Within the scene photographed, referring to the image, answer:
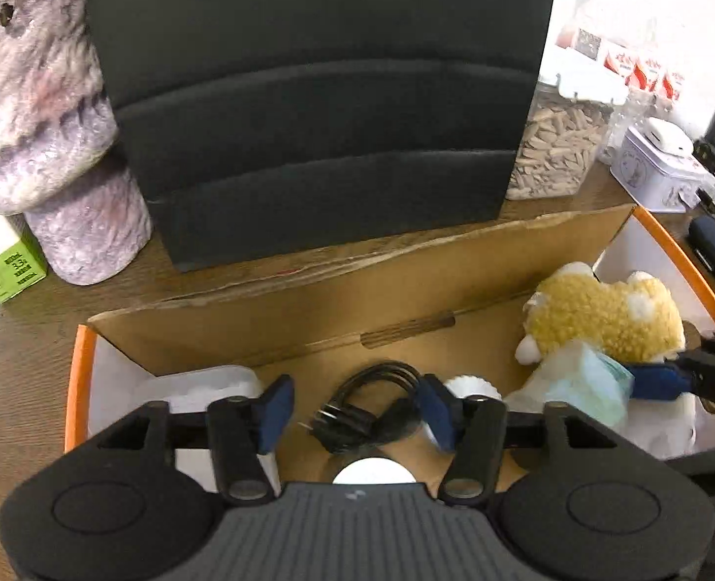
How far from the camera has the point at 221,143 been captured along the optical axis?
0.622 feet

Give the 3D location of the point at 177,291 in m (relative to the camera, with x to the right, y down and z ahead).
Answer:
(-0.127, 0.000, 0.238)

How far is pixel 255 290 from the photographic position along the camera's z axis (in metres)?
0.154

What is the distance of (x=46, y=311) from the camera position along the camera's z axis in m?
0.224

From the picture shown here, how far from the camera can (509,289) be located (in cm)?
21.6

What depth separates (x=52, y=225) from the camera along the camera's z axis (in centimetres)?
18.9

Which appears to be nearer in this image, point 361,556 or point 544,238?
point 361,556

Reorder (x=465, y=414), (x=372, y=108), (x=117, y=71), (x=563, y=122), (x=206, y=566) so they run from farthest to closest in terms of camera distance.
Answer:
(x=563, y=122)
(x=372, y=108)
(x=117, y=71)
(x=465, y=414)
(x=206, y=566)

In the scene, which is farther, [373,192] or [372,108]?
[373,192]

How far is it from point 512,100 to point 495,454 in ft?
0.709

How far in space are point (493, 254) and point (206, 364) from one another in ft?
0.537

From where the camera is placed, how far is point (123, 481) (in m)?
0.053

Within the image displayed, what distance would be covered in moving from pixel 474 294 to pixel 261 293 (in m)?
0.123

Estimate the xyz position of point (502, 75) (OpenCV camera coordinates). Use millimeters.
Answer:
(89, -132, 184)

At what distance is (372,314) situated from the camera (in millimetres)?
193

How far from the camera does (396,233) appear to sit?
27.3 centimetres

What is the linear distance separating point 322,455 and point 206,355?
0.258ft
